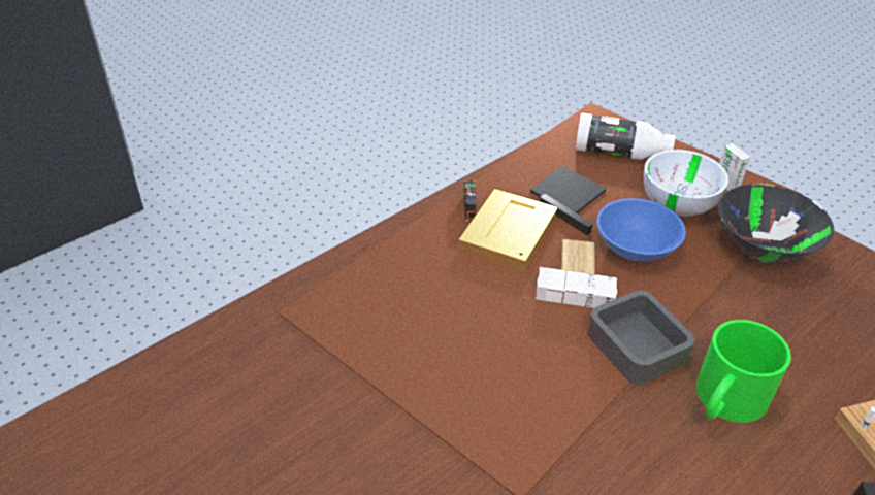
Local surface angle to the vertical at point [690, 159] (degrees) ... 5 degrees
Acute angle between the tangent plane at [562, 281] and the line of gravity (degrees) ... 90 degrees
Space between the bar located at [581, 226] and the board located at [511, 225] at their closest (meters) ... 0.005 m
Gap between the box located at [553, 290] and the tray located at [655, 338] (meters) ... 0.008 m
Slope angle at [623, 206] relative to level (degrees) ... 66 degrees
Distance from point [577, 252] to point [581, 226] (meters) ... 0.066 m
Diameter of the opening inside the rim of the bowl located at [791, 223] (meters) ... 0.138 m
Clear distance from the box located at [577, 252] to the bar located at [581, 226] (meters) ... 0.035 m
